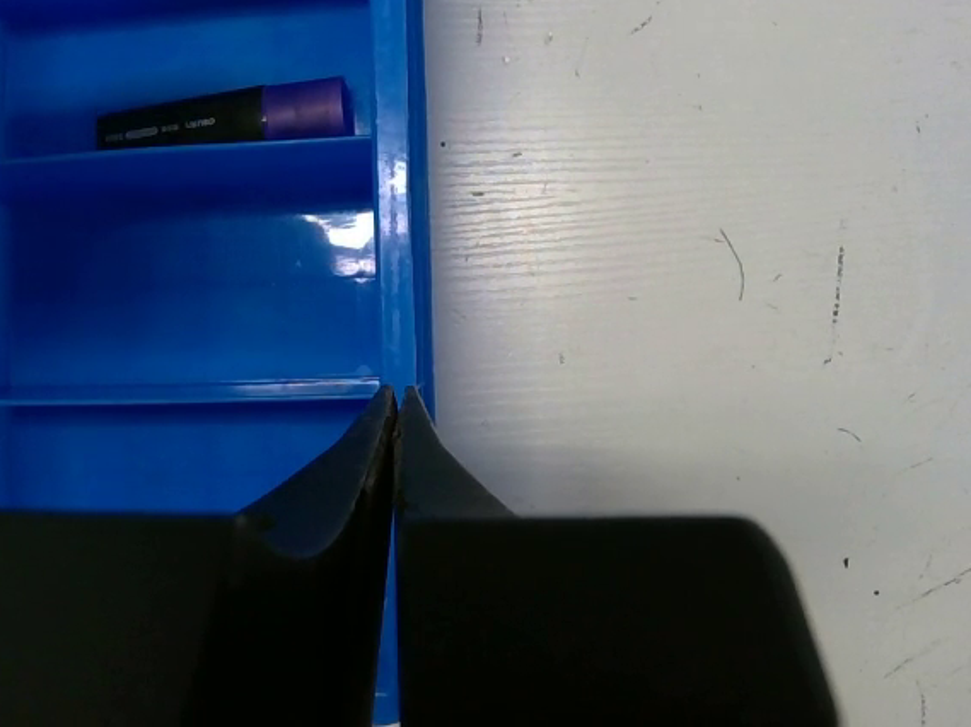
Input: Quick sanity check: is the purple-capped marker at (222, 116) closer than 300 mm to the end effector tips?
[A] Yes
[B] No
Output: A
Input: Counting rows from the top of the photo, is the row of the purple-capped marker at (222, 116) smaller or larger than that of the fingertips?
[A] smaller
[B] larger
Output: A
